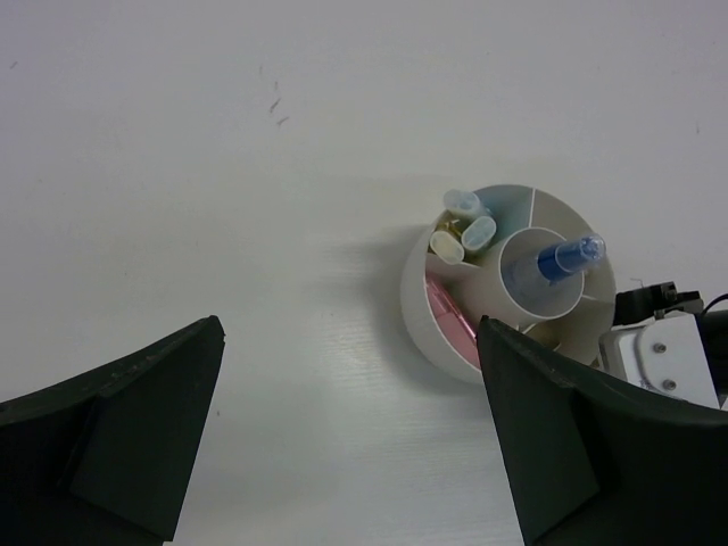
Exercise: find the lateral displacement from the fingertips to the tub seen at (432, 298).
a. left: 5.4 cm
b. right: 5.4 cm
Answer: b
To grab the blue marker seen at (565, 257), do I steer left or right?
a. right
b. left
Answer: a
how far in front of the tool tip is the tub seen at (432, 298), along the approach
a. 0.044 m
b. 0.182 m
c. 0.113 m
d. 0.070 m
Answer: c
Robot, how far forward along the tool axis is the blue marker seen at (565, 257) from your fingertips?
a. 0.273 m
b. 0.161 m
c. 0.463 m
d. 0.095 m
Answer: d
